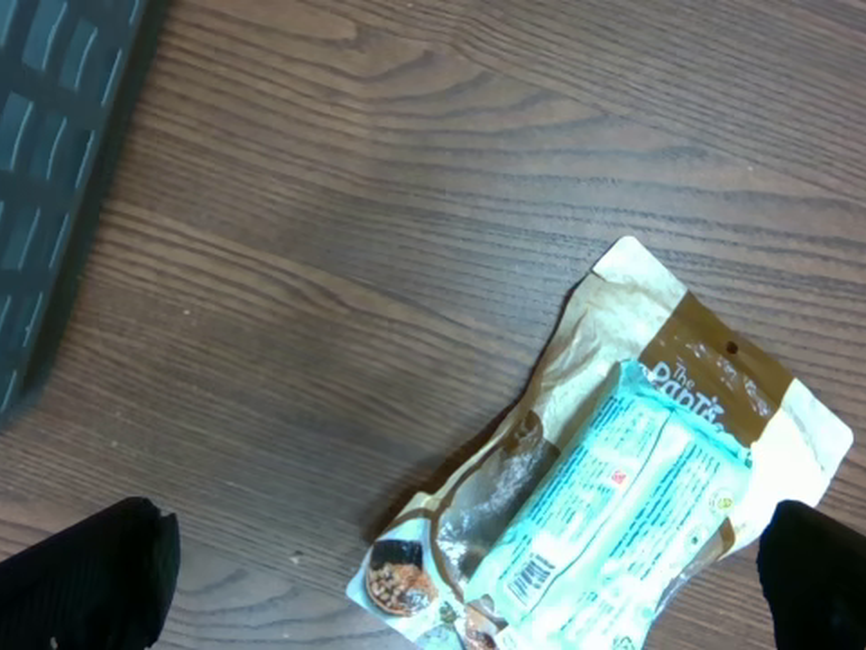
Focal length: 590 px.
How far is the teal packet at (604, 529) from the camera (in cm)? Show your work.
True span: about 7.0 cm
Edges: (540, 485), (679, 580)
Apparent span = sqrt((679 - 540)^2 + (580 - 485)^2) = 168 px
Depth = focal length * true span / apparent span = 590 * 7.0 / 168 = 24.6 cm
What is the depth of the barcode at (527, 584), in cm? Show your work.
True span: about 2.2 cm
Edges: (517, 598), (545, 560)
Apparent span = sqrt((545 - 517)^2 + (598 - 560)^2) = 47 px
Depth = focal length * true span / apparent span = 590 * 2.2 / 47 = 27.6 cm
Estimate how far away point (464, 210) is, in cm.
29.6
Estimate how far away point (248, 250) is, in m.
0.295
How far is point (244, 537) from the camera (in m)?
0.305
